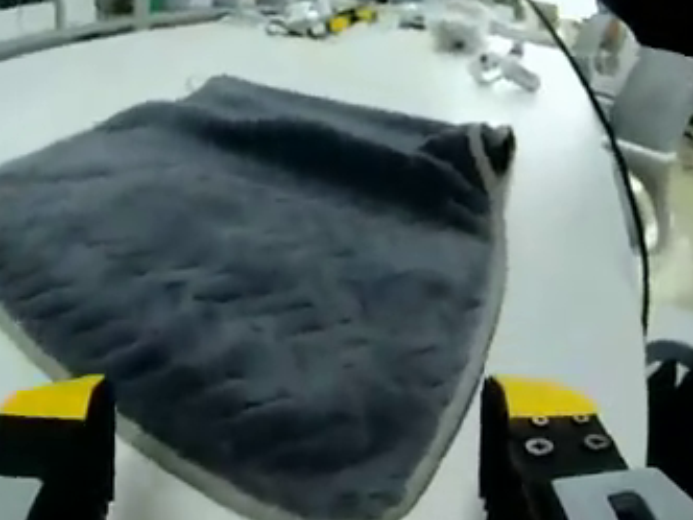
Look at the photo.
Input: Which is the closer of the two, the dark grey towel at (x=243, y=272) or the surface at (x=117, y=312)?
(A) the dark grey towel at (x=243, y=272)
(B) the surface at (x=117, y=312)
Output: B
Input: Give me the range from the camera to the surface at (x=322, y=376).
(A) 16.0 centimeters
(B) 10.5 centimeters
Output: A
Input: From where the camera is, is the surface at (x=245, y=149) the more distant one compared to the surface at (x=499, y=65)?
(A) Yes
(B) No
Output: B
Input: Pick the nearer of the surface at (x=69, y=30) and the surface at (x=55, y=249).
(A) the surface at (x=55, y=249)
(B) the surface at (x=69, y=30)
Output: A
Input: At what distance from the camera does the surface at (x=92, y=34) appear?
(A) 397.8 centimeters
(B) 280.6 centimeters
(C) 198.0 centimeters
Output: C
